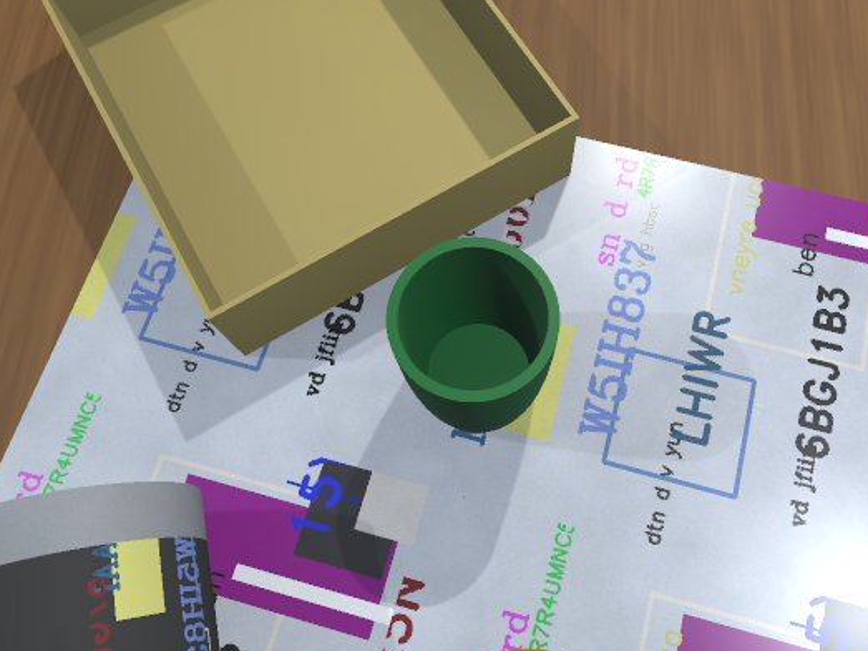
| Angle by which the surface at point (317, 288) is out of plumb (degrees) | 0° |
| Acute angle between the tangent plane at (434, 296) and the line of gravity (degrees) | 2° |
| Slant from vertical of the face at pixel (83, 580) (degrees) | 63° |
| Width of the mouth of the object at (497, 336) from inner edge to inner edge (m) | 0.041 m |
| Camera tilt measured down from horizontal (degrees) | 71° |
